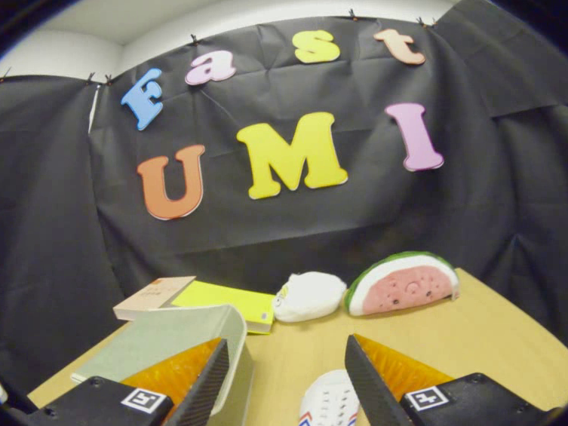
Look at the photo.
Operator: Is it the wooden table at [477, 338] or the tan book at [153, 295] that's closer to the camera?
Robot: the wooden table
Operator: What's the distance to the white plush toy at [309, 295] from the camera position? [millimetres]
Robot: 534mm
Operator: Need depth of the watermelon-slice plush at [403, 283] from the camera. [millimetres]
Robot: 488mm
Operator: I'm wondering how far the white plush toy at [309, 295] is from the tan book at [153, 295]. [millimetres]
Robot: 430mm
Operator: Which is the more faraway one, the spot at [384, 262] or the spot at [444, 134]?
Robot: the spot at [444, 134]
